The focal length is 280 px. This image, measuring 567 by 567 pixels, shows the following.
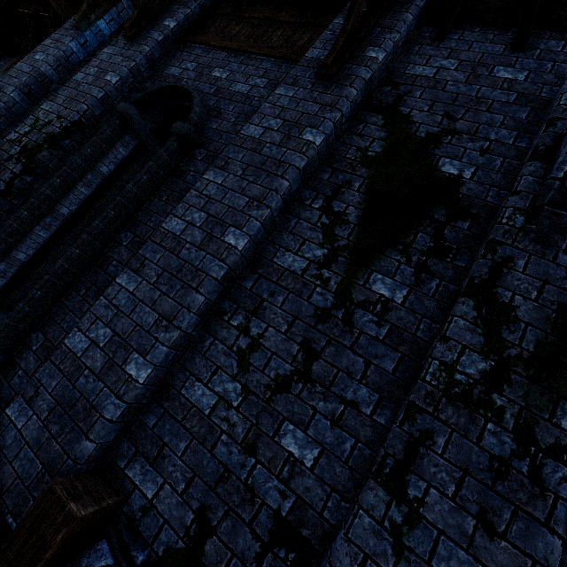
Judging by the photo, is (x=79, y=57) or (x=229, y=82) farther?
(x=79, y=57)

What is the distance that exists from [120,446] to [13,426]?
0.96m

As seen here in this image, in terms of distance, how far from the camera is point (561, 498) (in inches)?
64.6

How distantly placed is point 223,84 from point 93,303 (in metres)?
3.72

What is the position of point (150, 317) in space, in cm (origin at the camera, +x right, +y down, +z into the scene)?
(-126, 32, 268)

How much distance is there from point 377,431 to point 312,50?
15.0 feet

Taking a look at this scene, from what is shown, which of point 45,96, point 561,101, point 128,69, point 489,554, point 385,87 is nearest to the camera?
point 489,554

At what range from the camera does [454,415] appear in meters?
1.90

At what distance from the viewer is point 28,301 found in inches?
123

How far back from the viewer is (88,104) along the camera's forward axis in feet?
14.7

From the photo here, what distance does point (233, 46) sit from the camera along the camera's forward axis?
4.68 metres

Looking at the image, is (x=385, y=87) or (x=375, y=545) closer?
(x=375, y=545)

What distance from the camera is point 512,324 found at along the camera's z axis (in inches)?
80.2

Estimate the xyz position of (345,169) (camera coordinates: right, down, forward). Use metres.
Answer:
(0.71, -1.31, 3.27)

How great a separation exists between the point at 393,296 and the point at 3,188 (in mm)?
5465

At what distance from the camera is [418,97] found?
3.46m

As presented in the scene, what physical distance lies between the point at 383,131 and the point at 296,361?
9.33ft

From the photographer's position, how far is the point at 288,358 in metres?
2.56

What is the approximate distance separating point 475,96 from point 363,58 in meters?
1.40

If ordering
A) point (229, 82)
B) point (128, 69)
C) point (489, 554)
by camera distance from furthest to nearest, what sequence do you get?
point (128, 69)
point (229, 82)
point (489, 554)

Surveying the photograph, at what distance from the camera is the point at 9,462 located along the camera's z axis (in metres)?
2.41

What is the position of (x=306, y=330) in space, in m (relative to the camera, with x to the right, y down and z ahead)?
(0.22, 0.43, 2.62)

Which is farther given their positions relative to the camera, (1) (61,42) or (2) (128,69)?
(1) (61,42)
